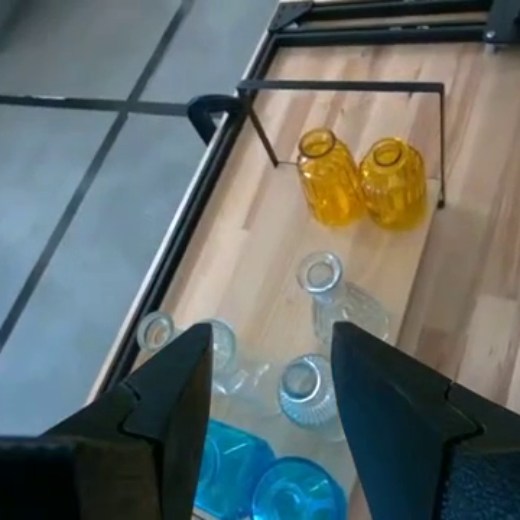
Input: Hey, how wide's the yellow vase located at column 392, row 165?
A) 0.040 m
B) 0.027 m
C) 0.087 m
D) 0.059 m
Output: D)
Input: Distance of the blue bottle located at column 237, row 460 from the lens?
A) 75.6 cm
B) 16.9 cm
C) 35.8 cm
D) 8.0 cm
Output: C)
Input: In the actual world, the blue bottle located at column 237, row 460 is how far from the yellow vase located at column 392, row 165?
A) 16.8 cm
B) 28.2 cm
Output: B)
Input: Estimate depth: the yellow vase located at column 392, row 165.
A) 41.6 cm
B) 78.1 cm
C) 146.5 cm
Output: A)
